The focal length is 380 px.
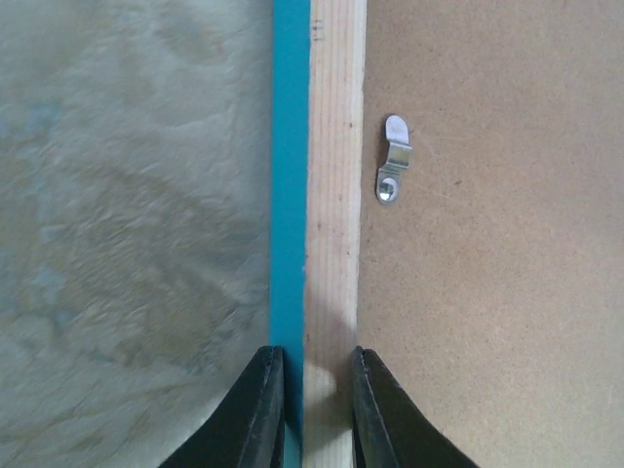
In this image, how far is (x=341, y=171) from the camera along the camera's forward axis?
8.7 cm

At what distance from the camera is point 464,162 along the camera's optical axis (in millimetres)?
122

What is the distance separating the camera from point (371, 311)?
11.1 centimetres

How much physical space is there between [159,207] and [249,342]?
0.134 ft

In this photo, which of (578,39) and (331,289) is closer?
(331,289)

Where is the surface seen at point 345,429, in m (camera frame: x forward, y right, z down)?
(0.087, 0.007, 0.045)

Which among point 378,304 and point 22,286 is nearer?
point 22,286

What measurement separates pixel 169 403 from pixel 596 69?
0.618 ft

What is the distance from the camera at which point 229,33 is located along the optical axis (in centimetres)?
8.9

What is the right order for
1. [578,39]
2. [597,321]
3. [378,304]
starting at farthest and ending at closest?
[597,321] → [578,39] → [378,304]

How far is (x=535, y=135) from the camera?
0.137 metres

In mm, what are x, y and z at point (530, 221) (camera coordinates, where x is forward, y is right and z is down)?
(141, 81, -5)

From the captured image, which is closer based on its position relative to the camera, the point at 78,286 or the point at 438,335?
the point at 78,286

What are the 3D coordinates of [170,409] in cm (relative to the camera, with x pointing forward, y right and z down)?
(9.1, -3.4, 4.2)

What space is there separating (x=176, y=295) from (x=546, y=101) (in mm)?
142

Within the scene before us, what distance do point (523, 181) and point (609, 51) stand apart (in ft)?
0.224

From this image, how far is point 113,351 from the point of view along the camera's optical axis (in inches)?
3.29

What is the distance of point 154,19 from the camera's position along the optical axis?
8.2cm

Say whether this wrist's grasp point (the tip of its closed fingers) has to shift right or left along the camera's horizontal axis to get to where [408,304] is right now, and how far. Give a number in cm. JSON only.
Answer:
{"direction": "right", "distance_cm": 2.8}

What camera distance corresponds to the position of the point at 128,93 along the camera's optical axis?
0.080 meters

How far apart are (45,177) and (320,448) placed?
0.081 m

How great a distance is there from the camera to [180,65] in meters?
0.085

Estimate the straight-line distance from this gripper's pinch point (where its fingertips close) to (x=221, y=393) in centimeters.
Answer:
2.5

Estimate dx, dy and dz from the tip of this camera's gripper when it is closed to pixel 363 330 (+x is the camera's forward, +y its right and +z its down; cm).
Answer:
(1.4, 1.3, -0.7)

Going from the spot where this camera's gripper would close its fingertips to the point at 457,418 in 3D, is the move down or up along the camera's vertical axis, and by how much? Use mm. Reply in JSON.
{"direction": "down", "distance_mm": 32}

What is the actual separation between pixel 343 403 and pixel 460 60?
0.105 metres

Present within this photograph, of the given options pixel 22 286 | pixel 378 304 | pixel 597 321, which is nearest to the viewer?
pixel 22 286
